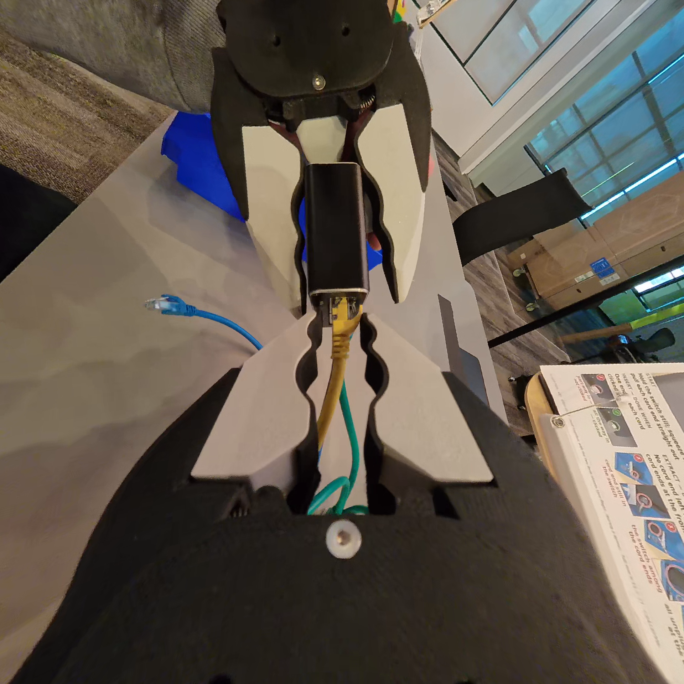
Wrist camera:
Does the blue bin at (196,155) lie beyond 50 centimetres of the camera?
no
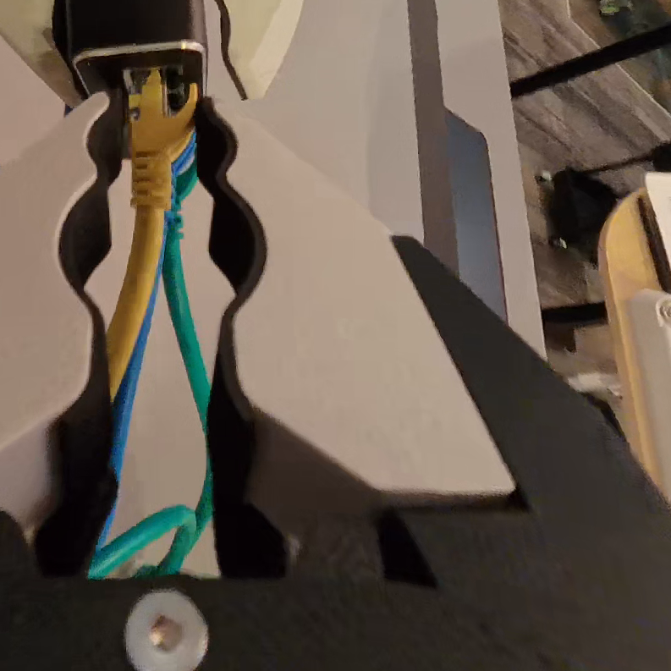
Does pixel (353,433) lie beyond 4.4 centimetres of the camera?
yes
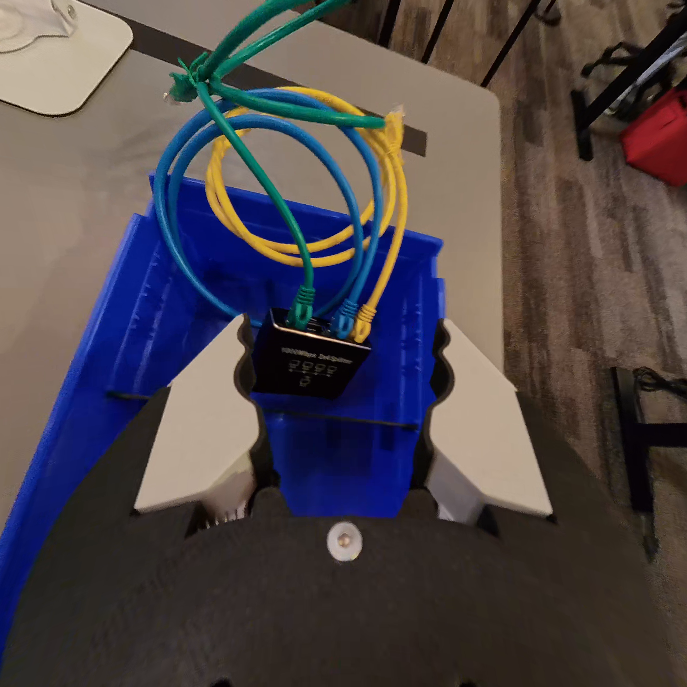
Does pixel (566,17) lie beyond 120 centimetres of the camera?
yes
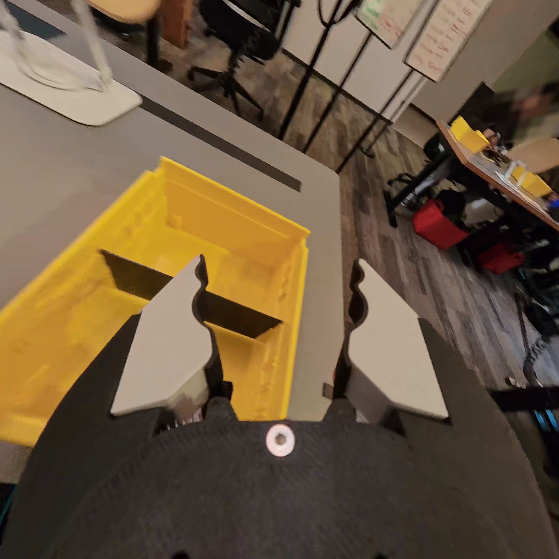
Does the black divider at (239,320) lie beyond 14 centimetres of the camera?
yes
